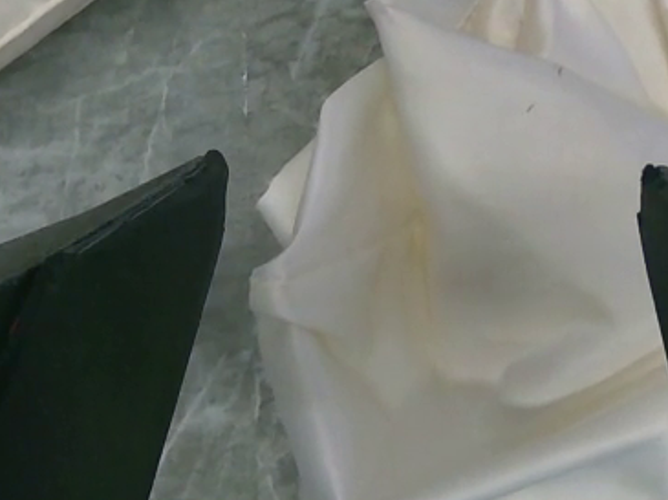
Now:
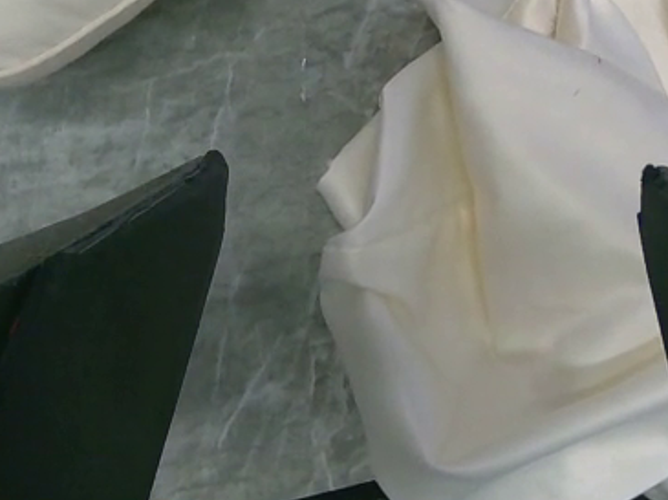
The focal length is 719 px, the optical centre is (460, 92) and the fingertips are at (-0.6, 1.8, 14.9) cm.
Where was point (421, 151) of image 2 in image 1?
[360, 172]
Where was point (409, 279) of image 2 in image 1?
[345, 310]
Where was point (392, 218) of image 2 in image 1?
[323, 247]
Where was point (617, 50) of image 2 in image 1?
[587, 55]
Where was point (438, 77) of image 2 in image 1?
[385, 90]
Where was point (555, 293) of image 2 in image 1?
[504, 326]
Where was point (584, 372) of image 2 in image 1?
[532, 413]
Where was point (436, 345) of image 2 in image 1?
[379, 376]
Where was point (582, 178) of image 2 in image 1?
[535, 202]
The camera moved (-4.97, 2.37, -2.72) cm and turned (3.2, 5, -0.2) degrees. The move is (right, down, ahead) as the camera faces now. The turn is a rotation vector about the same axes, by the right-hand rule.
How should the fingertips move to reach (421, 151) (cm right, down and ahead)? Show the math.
Same point in image 1: (360, 172)
Lens distortion: small
Corrected for the turn = (360, 172) rotated by (-3.2, -5, 0.2) degrees = (294, 214)
Disparity in x = 294 - 421 = -127 px
Pixels from centre = 294 - 460 = -166 px
Depth = (focal length · move right - pixels from centre · move ahead) / disparity = (719 · (-4.97) - (-166) · (-2.72)) / (-127) = (-3573.43 - 451.52) / (-127) = -4024.95 / (-127) = 31.7 cm
Right of the camera = (x - centre x) · depth / focal length = (421 - 460) · 31.7 / 719 = -1.7 cm
Down from the camera = (y - centre y) · depth / focal length = (151 - 92) · 31.7 / 719 = 2.6 cm
From the fingertips = (right, down, depth) - fingertips = (-1.7, 2.6, 31.7) - (-0.6, 1.8, 14.9) = (-1.1, 0.8, 16.8) cm
Between the fingers? no
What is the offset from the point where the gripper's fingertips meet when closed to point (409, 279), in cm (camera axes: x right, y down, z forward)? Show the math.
Same point in image 1: (345, 310)
Lens distortion: small
Corrected for the turn = (345, 310) rotated by (-3.2, -5, 0.2) degrees = (276, 359)
Disparity in x = 276 - 409 = -133 px
Pixels from centre = 276 - 460 = -184 px
Depth = (focal length · move right - pixels from centre · move ahead) / disparity = (719 · (-4.97) - (-184) · (-2.72)) / (-133) = (-3573.43 - 500.48) / (-133) = -4073.91 / (-133) = 30.6 cm
Right of the camera = (x - centre x) · depth / focal length = (409 - 460) · 30.6 / 719 = -2.2 cm
Down from the camera = (y - centre y) · depth / focal length = (279 - 92) · 30.6 / 719 = 8.0 cm
From the fingertips = (right, down, depth) - fingertips = (-2.2, 8.0, 30.6) - (-0.6, 1.8, 14.9) = (-1.6, 6.2, 15.7) cm
Between the fingers? no
